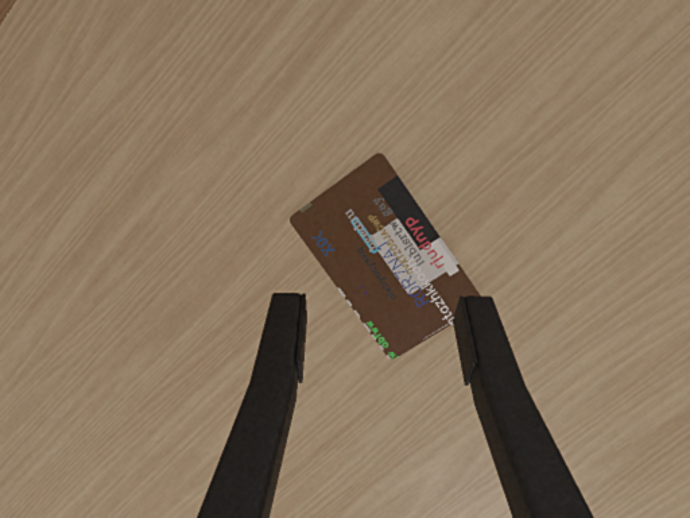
<question>Tell me how far the end effector's fingertips are from the card near (384, 256). Give it in centimetres. Return JSON.</question>
<answer>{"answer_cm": 11.3}</answer>
<question>how much to nudge the hand left or right for the point at (131, 440)
Give it in centimetres. Return JSON. Positive means right.</question>
<answer>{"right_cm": -12.8}</answer>
<question>Gripper pointing at the point at (271, 64) with under 2 centimetres of offset from its axis? Return JSON.</question>
<answer>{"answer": false}</answer>
<question>Tell me how far the end effector's fingertips are from the point at (142, 487). Give it in centimetres. Return JSON.</question>
<answer>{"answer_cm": 23.4}</answer>
<question>Along the viewing direction, how far away is the point at (271, 64) (centimetres)? Return JSON.</question>
<answer>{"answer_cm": 21.2}</answer>
<question>How far must I push the gripper forward so the fingertips line up with the point at (131, 440) (centimetres)? Return JSON.</question>
<answer>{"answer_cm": 4.1}</answer>
